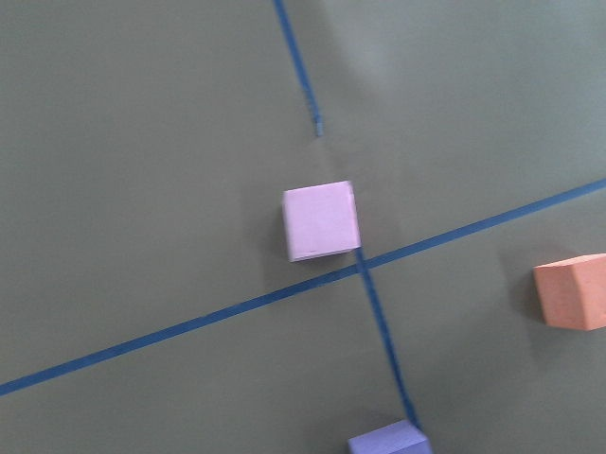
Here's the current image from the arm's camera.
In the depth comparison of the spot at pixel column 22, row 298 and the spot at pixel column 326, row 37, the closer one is the spot at pixel column 22, row 298.
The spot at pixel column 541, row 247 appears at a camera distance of 46.7 cm.
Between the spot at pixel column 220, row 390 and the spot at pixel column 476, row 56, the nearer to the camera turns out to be the spot at pixel column 220, row 390.
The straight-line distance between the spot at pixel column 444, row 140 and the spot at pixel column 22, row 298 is 44.9 cm.
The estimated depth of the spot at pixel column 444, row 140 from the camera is 47.2 cm.
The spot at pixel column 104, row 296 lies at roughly 41.8 cm from the camera.
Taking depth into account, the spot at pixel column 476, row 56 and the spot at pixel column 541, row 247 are 22.1 cm apart.
